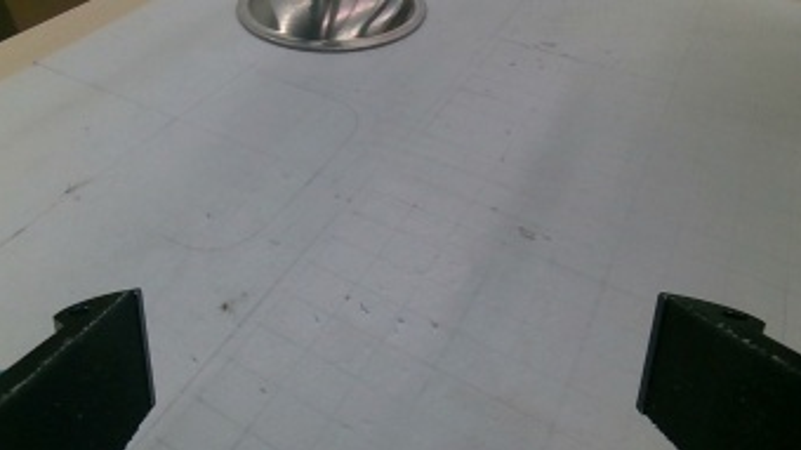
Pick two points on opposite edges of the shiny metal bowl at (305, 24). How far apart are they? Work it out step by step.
Real size ≈ 13.3 cm
Edge pixels: (243, 25), (420, 25)
Size in the image = 420 − 243 = 177 px
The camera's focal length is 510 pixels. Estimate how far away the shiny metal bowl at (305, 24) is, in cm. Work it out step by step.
Distance = focal length × real size ÷ size in the image = 510 × 13.3 ÷ 177 = 38.3 cm
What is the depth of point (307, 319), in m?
0.218
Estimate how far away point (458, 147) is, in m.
0.296
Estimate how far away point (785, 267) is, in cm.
24.1
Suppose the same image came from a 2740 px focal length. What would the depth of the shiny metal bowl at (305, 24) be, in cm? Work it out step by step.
Distance = focal length × real size ÷ size in the image = 2740 × 13.3 ÷ 177 = 205.9 cm
